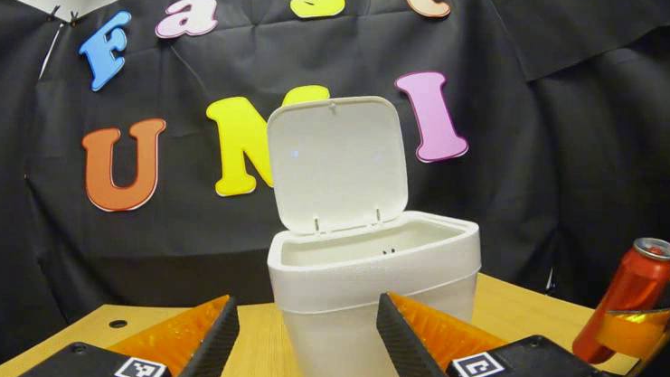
how far away is the point at 124,70 from the camera in this shot
Reply in plain English.
Looks like 0.644m.

So how far away from us is the white desktop bin @ 367,317 in this picture? Reply in plain English.
It's roughly 0.196m from the lens.

In three-dimensional space, how far apart are the point at 142,33 and the white desktop bin @ 367,317? Reply in plain English.
Somewhere around 1.057m.

Of the point at 241,321 and the point at 550,104, which is a longer way from the camera? Reply in plain English.
The farther one is the point at 550,104.

I'd like to know the distance between the point at 253,111 and the point at 124,70. Reply in plain English.
They're about 0.469m apart.

Is the point at 345,26 more in the foreground than the point at 98,156?
no

Give me the range from the camera to the point at 142,33. Reply in plain English.
Approximately 0.664m.

